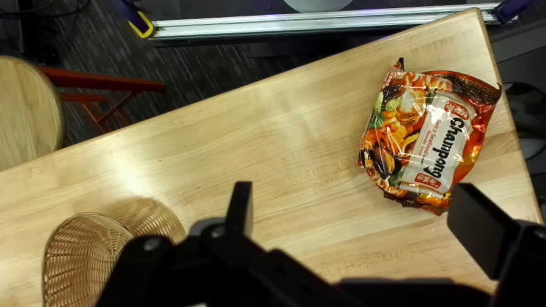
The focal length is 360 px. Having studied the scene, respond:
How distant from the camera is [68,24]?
59.88 inches

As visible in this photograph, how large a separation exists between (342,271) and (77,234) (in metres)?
0.367

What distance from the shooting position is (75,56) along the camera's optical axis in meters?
1.533

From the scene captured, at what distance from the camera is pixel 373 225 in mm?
466

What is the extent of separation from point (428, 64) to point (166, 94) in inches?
47.58

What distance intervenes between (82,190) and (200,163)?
0.185 metres

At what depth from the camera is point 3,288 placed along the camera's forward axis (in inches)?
22.48

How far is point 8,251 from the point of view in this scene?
1.852 feet

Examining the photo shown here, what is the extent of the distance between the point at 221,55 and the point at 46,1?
76.0cm

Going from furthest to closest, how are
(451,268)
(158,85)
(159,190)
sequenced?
(158,85) → (159,190) → (451,268)

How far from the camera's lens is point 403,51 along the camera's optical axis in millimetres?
443

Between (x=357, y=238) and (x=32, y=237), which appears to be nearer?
(x=357, y=238)

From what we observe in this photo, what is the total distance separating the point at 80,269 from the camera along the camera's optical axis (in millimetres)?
527

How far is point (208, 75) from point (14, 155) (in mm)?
716

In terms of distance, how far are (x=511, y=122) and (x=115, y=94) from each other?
143.3cm

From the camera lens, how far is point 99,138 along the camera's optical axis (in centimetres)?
52.5

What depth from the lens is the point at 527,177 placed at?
431mm

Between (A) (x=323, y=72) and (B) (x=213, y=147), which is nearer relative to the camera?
(A) (x=323, y=72)

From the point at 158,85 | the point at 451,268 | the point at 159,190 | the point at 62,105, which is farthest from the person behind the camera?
the point at 158,85

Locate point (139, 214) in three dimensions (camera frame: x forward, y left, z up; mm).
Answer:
(523, 190, -87)

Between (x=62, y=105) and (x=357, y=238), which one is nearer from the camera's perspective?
(x=357, y=238)

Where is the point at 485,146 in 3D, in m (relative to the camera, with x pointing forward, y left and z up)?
(0.436, -0.261, 0.008)

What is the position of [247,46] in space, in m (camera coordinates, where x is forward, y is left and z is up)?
(1.395, 0.098, 0.412)
